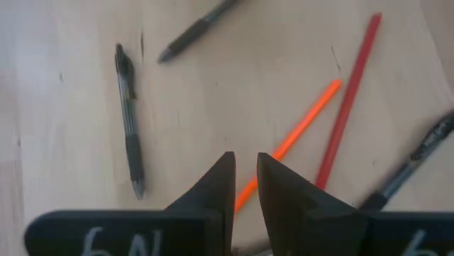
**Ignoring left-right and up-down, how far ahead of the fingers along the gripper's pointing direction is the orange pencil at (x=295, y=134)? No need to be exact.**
7 cm

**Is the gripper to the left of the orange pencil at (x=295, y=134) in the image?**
yes

